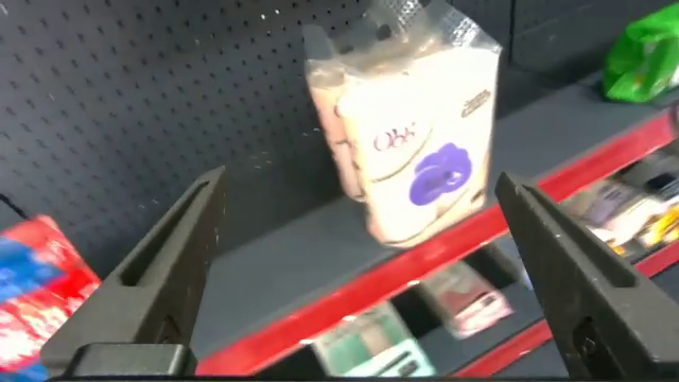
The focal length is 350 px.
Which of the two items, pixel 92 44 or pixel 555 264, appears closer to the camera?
pixel 555 264

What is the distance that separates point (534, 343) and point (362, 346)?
35.2 centimetres

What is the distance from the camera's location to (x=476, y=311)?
691mm

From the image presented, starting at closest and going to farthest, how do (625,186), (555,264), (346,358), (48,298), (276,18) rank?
(555,264) < (48,298) < (276,18) < (346,358) < (625,186)

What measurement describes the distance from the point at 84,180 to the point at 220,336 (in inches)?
13.04

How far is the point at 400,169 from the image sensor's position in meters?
0.33

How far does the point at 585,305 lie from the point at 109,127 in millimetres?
575

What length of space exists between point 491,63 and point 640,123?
28.6cm

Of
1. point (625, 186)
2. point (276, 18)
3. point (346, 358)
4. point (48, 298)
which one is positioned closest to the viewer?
point (48, 298)

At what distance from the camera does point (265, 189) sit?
0.56 meters

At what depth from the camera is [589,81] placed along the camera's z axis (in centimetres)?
56.8

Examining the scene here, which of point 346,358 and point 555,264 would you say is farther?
point 346,358

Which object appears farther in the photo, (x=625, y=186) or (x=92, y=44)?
(x=625, y=186)

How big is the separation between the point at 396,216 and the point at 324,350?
0.39 m

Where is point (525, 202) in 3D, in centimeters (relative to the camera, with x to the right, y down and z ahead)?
(5.9, 0.2, 11.0)

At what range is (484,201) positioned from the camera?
0.41m

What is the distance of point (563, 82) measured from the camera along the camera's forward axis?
23.04 inches

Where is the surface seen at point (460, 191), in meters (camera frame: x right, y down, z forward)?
(0.131, -0.004, 0.375)

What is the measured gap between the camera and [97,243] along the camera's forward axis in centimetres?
55.5

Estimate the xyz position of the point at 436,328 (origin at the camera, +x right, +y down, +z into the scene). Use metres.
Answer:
(0.203, 0.279, 0.725)

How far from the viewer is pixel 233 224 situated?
51.8 cm

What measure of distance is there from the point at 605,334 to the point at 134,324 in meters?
0.10

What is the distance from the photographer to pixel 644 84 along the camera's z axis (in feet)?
1.61
